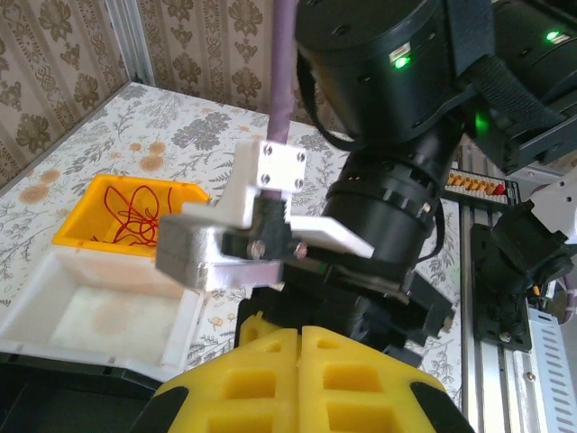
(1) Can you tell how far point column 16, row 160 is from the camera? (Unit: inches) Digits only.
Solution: 23.0
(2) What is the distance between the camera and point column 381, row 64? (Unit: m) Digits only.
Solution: 0.128
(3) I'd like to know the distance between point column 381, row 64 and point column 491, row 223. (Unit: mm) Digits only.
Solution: 554
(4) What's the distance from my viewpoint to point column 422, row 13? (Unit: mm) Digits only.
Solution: 121
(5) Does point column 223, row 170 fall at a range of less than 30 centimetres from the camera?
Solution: No.
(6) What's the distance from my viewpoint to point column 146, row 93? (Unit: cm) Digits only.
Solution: 73.9
